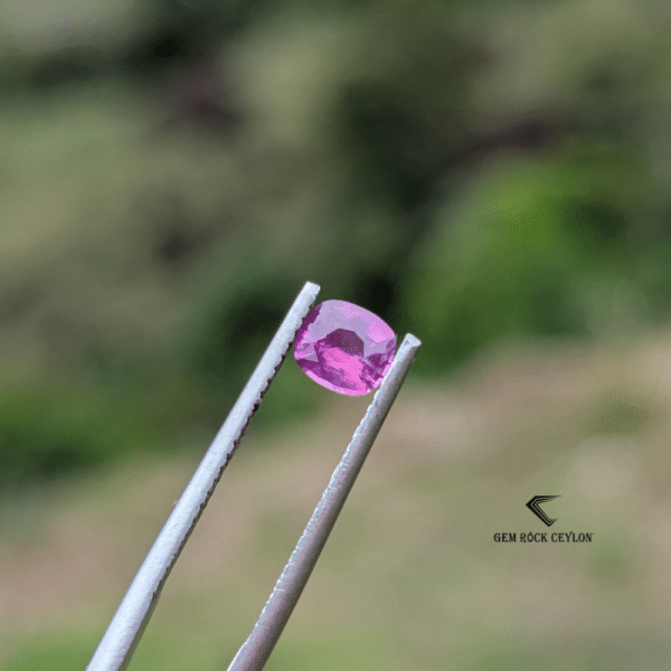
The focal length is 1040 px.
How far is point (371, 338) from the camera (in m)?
0.061
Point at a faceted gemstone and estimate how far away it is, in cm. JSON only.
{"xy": [345, 348], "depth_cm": 6.1}
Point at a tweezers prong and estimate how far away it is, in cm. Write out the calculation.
Location: (194, 500)
Endpoints: (103, 668), (311, 285)
Apparent size = sqrt((311 - 103)**2 + (668 - 285)**2) = 436 px
Real size ~ 2.4 cm
Depth = focal length * real size / apparent size = 1040 * 2.4 / 436 = 5.7 cm
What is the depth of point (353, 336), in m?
0.061
